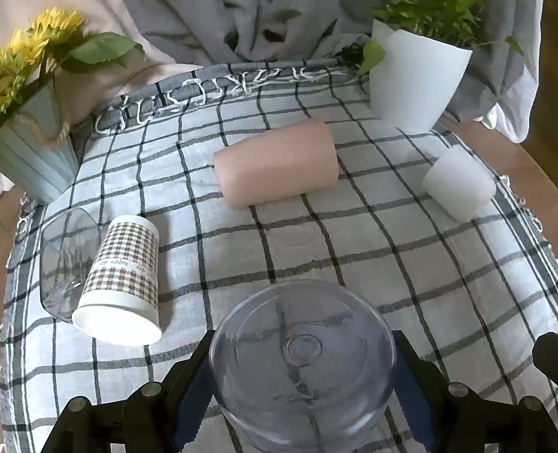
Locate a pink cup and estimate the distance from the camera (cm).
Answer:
(276, 169), 24.4 cm

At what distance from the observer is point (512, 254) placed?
23.4 cm

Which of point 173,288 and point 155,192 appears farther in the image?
point 155,192

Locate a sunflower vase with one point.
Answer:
(31, 146)

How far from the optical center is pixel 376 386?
77mm

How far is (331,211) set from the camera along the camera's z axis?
274mm

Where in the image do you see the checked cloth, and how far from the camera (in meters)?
(398, 264), 0.235 meters

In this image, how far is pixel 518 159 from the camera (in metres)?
0.356

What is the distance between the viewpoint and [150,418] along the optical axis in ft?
0.182

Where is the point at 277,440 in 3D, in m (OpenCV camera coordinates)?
(-0.002, 0.067, 0.069)

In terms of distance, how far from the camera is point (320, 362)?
8.1cm

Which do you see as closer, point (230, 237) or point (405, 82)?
point (230, 237)

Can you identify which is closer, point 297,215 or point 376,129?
point 297,215

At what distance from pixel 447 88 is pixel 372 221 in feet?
0.768

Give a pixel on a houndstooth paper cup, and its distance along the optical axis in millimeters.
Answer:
[122,282], 170 millimeters

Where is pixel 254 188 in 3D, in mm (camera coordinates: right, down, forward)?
(-23, -35, 251)

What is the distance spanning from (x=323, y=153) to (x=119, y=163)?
0.290m

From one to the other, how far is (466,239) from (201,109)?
410mm

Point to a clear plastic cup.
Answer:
(303,364)

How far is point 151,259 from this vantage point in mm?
208

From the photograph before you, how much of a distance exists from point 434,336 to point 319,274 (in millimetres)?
114

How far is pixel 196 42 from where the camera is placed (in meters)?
0.394

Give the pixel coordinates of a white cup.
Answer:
(459, 183)
